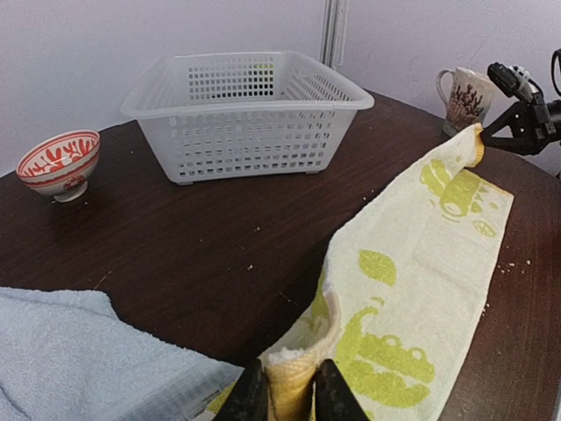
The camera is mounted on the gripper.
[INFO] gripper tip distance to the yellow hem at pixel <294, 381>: 0.014m
